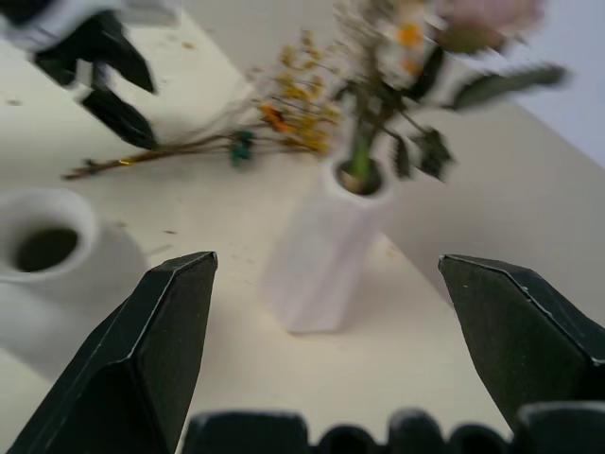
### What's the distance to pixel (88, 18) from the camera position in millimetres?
257 millimetres, roughly.

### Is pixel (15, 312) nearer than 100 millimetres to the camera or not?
nope

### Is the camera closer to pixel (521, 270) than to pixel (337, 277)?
yep

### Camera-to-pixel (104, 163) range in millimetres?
The depth is 360 millimetres.

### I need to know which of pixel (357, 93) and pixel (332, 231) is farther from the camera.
It's pixel (332, 231).

